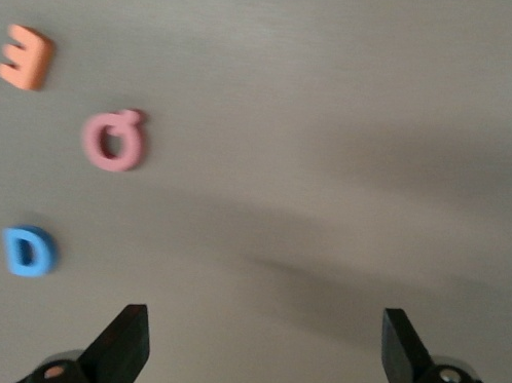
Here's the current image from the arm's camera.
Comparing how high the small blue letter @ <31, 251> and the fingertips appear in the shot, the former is higher.
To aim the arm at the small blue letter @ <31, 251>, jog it 154mm to the left and 7mm up.
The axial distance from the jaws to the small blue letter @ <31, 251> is 86mm.
